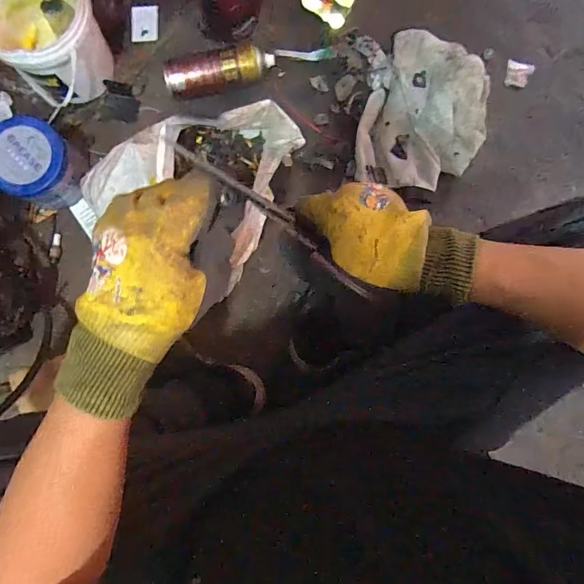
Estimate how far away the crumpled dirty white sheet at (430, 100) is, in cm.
67.4
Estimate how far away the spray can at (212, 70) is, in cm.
68.2
